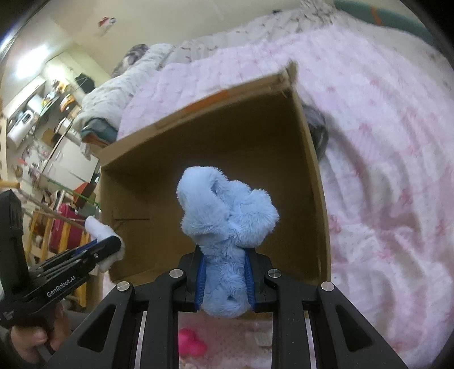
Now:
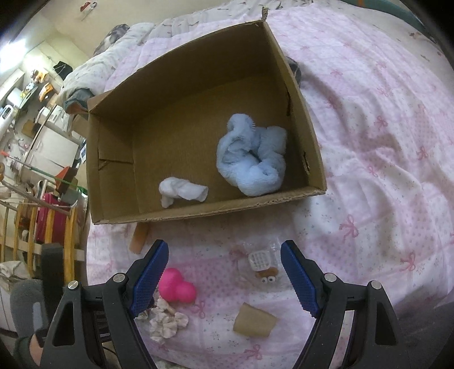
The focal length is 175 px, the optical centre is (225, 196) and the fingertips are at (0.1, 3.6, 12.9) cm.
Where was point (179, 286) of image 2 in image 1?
[191, 345]
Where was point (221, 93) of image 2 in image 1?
[240, 159]
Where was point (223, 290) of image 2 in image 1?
[229, 351]
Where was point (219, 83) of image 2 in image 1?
[239, 147]
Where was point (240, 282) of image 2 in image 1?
[245, 348]
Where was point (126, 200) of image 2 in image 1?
[143, 258]
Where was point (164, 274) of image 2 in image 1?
[179, 335]
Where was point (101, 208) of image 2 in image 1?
[118, 267]
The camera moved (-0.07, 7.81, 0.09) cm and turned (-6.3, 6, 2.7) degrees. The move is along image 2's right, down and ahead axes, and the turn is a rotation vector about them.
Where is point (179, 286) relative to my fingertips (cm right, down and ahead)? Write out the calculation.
In image 1: (191, 345)
Lens distortion: too large to triangulate
Estimated depth ≈ 18.2 cm
Right of the camera ≈ -5.5 cm
Down from the camera ≈ 10.6 cm
From the fingertips = (right, down, depth) - fingertips = (-5.5, 10.6, 18.2) - (0.1, 3.6, 12.9) = (-5.6, 7.0, 5.3) cm
Is that point where the fingertips would close? no
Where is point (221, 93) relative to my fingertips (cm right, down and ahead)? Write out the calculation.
In image 1: (240, 159)
Lens distortion: too large to triangulate
Estimated depth ≈ 22.7 cm
Right of the camera ≈ -0.6 cm
Down from the camera ≈ -15.3 cm
From the fingertips = (right, down, depth) - fingertips = (-0.6, -15.3, 22.7) - (0.1, 3.6, 12.9) = (-0.7, -18.9, 9.8) cm
Is that point where the fingertips would close? no
